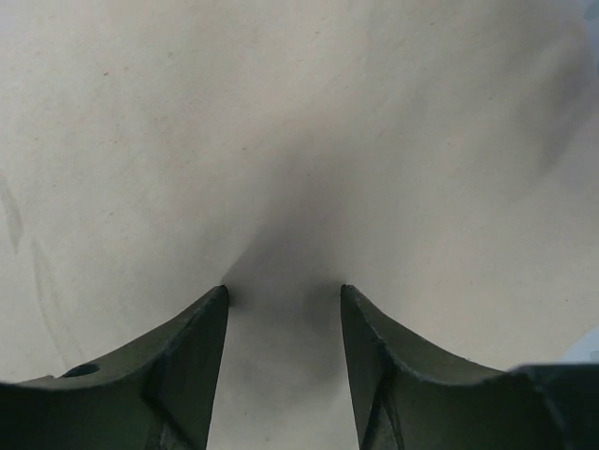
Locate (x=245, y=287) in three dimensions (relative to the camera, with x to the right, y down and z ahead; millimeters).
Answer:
(-28, 28, 170)

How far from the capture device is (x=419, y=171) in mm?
167

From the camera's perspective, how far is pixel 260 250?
167mm

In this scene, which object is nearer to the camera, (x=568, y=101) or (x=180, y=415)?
(x=180, y=415)

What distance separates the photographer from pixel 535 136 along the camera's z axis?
168 mm

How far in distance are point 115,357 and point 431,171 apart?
0.471 ft

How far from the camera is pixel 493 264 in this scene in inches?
7.16

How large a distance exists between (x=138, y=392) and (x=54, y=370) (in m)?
0.146

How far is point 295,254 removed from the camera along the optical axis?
6.65 inches

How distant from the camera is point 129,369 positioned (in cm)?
6.9

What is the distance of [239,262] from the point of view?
167 mm

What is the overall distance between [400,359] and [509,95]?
14.2 cm

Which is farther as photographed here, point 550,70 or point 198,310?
point 550,70

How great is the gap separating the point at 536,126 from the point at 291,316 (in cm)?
14.5

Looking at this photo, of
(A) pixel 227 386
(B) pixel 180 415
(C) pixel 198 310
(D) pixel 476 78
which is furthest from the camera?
(A) pixel 227 386

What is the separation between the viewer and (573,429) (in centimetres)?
3.0

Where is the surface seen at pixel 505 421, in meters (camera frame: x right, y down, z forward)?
(0.020, 0.020, 0.037)
